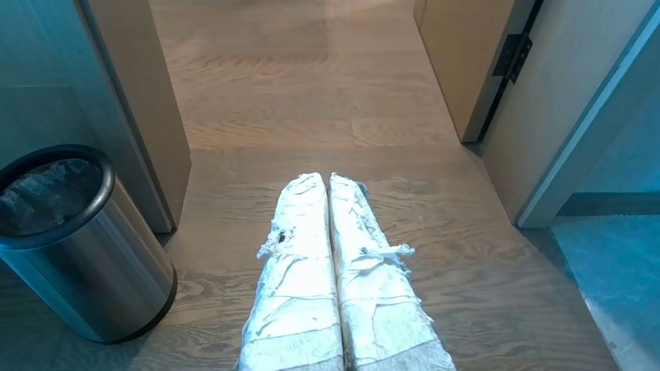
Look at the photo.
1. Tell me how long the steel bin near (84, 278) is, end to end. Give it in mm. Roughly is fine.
Around 389 millimeters long.
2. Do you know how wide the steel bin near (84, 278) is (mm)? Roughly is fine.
Something like 215 millimeters.
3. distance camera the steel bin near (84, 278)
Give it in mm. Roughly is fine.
It's roughly 630 millimeters from the lens.
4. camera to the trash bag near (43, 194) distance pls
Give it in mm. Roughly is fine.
690 millimeters from the camera.
